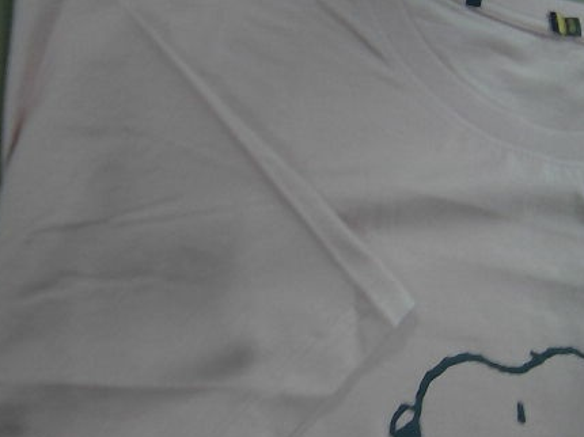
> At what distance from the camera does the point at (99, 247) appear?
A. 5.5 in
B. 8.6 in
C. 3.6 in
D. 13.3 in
B
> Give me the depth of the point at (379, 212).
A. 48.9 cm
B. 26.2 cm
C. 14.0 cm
B
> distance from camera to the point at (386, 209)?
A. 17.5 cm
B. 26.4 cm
B
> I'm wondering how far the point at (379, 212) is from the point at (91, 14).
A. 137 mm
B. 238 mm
A
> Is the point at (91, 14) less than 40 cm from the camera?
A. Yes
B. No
A
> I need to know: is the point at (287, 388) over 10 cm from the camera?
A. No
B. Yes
B
